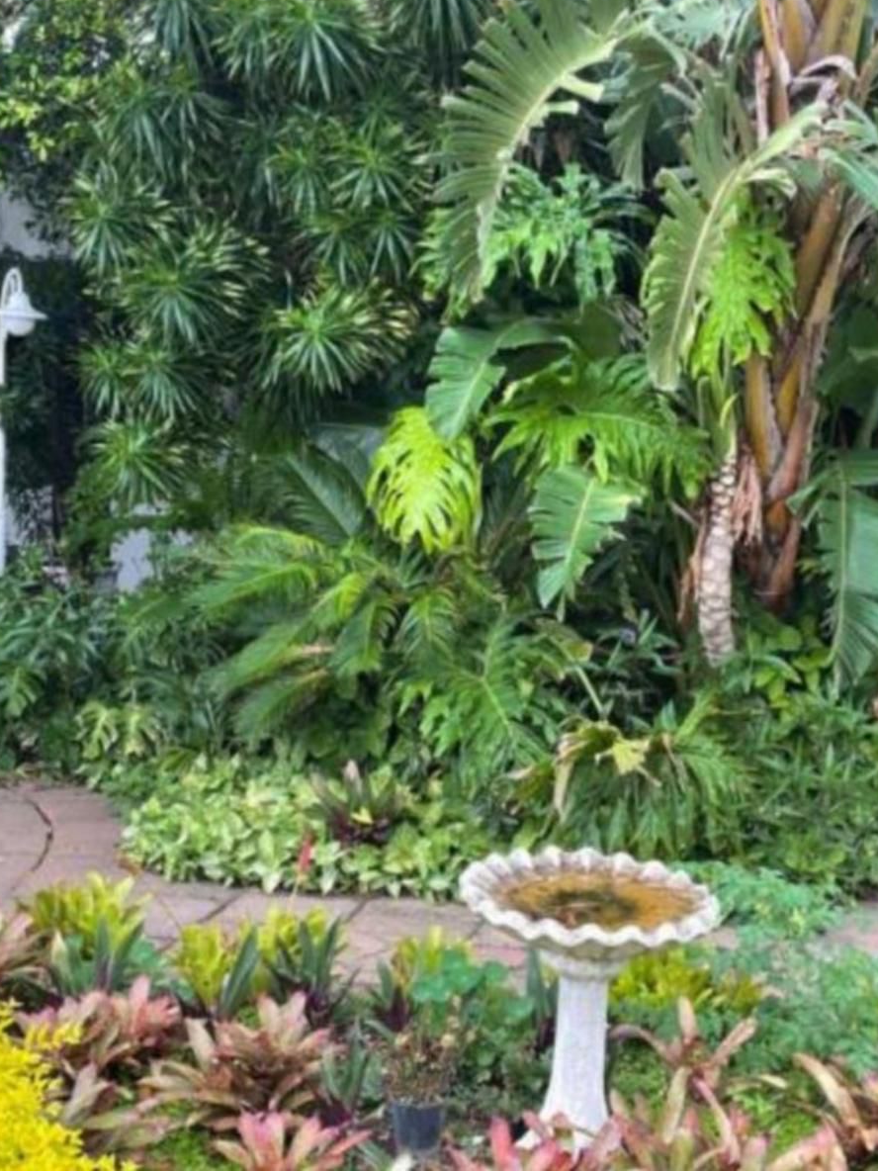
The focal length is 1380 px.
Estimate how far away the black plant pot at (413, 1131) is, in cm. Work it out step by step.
Edges: (389, 1124), (444, 1124)
True span ≈ 11.1 cm
Span in the image = 444 - 389 = 55 px
Depth = focal length × true span / span in the image = 1380 × 11.1 / 55 = 278.5 cm
